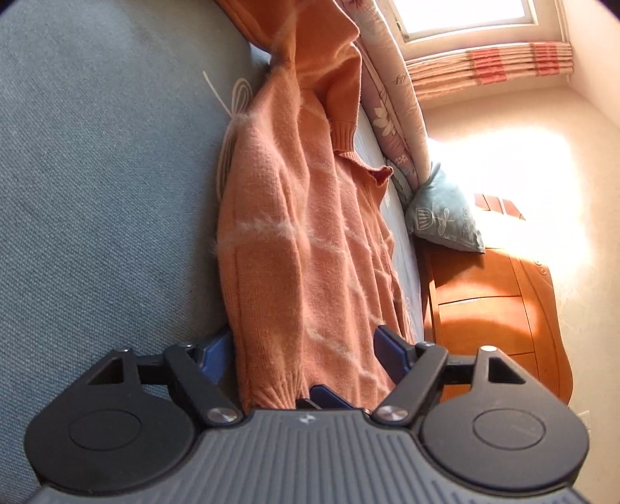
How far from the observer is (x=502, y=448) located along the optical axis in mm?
39

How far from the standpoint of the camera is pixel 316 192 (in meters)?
0.293

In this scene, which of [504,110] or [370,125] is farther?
[504,110]

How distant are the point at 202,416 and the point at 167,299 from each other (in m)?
0.080

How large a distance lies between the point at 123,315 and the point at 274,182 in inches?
4.30

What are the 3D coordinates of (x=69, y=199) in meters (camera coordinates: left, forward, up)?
(0.094, 0.084, 0.024)

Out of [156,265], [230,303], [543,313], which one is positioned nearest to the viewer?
[156,265]

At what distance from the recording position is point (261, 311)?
0.146 meters

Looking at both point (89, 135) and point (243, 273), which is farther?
point (243, 273)

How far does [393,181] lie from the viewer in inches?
44.84

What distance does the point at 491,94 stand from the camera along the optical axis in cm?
197.1

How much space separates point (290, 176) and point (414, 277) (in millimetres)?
918

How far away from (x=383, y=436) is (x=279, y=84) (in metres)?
0.262

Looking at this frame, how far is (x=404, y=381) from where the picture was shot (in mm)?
76

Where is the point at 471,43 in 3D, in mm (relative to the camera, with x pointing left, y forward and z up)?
(-1423, 1638, 1883)

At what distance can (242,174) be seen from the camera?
0.523 ft

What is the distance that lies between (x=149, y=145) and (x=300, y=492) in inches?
6.03

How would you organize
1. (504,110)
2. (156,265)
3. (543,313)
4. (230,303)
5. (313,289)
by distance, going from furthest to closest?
1. (504,110)
2. (543,313)
3. (313,289)
4. (230,303)
5. (156,265)

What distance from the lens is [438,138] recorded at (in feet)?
6.504

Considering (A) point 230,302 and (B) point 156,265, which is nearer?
(B) point 156,265

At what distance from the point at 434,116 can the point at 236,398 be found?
107.71 inches

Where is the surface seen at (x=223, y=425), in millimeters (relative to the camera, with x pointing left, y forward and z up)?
(19, 56, -37)

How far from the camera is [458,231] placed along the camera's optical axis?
3.639 ft
